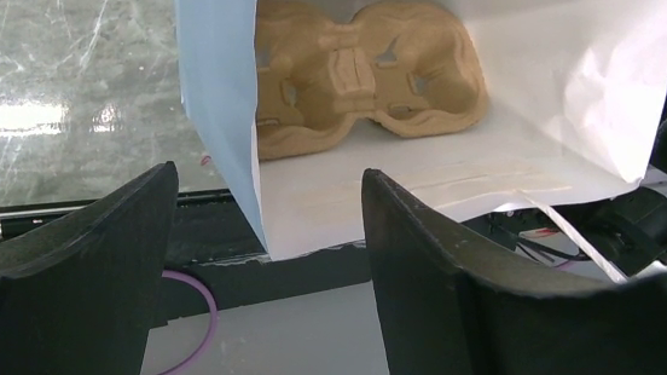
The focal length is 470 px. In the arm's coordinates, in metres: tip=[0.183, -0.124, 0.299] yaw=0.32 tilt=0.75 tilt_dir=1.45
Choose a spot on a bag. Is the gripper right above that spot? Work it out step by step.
Bag: pixel (574, 46)
Going straight down, the gripper lands at: (158, 71)
Error right in the image ≈ 0.214 m
Error up in the image ≈ 0.035 m
Image right, in the arm's axes = (cos(yaw), sin(yaw)) = (cos(0.32), sin(0.32)) = (0.949, 0.315)
Image up, in the arm's axes = (-sin(yaw), cos(yaw)) = (-0.315, 0.949)
Move = error right × image right + error up × image up = 0.214 × (0.949, 0.315) + 0.035 × (-0.315, 0.949) = (0.192, 0.101) m
New position = tip + move = (0.183, -0.124) + (0.192, 0.101) = (0.375, -0.023) m
Length of the move = √(0.192² + 0.101²) = 0.217 m
Lined up (within 0.02 m)? 0.217 ≥ 0.02, so no
